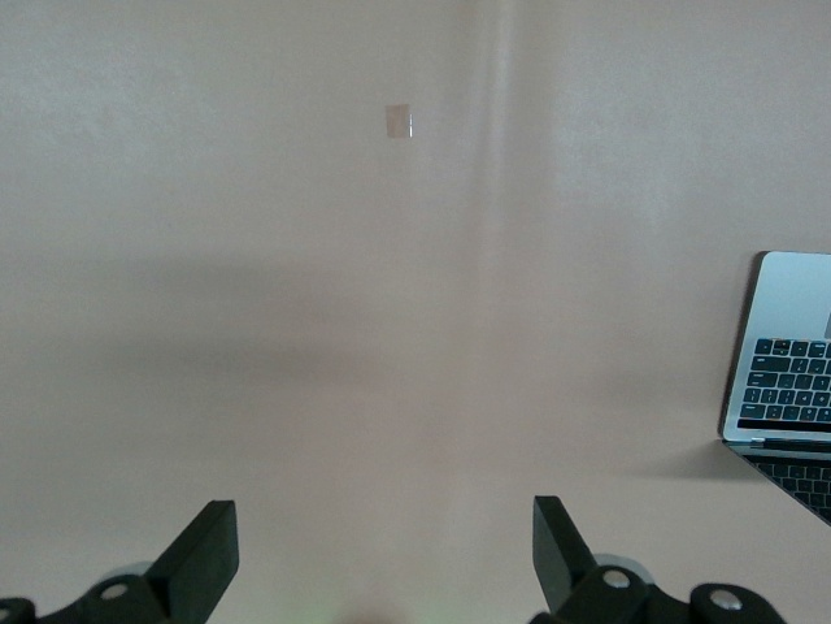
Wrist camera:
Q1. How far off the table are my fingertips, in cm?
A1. about 36.7 cm

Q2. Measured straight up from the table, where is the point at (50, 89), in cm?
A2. about 0.0 cm

